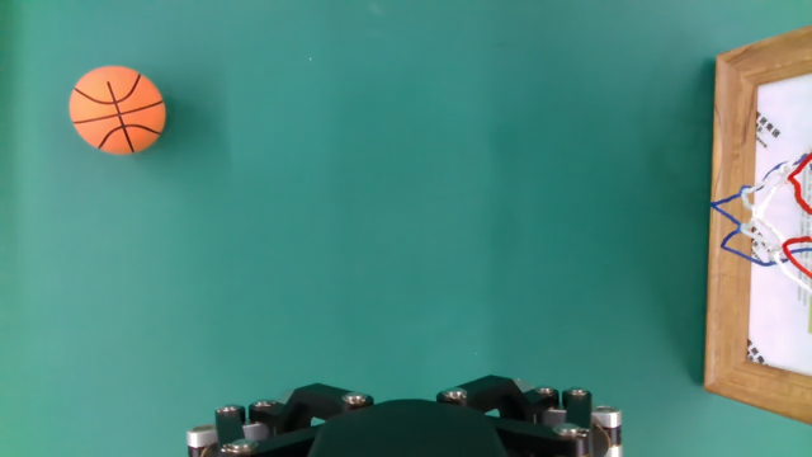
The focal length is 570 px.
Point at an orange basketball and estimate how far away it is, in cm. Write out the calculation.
Position in the image: (117, 102)
Opposite edges: (99, 147), (136, 72)
Size in the image = sqrt((136 - 99)^2 + (147 - 72)^2) = 84 px
Actual size: about 5.8 cm
Distance from the camera = focal length * actual size / size in the image = 570 * 5.8 / 84 = 39.4 cm
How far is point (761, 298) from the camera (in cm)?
41.3
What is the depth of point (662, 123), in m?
0.45
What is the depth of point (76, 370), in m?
0.44
